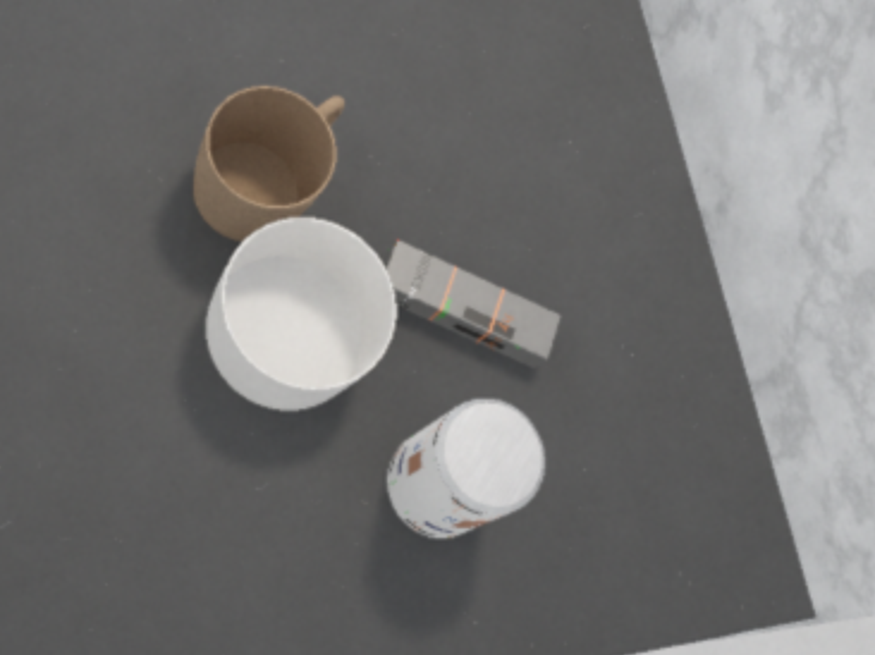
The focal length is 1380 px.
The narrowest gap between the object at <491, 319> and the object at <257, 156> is 7 cm.
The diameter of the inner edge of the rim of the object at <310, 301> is 12 cm.
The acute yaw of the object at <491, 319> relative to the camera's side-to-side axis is 19°.
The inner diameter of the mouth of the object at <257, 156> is 9 cm.
